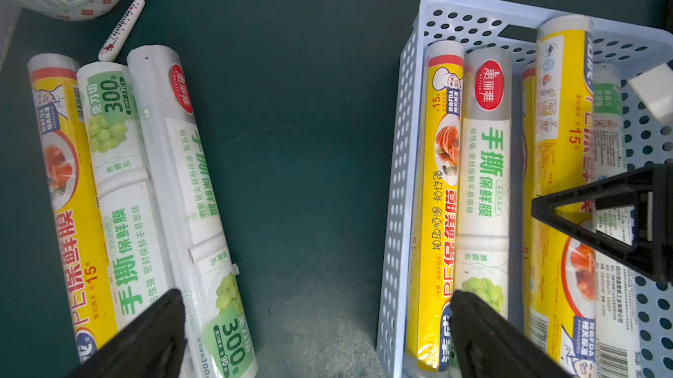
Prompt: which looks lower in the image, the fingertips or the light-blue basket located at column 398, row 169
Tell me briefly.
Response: In the image, the fingertips appear lower than the light-blue basket located at column 398, row 169.

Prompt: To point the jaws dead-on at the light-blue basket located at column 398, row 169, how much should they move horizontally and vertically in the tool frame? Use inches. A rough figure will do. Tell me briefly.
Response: Move the gripper 3 inches right and 2 inches down.

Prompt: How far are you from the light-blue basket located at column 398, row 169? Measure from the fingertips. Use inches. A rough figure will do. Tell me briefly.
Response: Around 8 inches, I'd say.

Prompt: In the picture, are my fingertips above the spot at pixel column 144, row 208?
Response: No.

